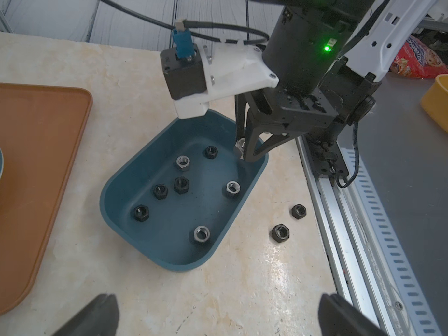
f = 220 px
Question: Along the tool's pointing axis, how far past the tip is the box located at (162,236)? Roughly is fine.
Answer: 18 centimeters

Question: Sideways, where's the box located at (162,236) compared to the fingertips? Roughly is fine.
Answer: 7 centimeters left

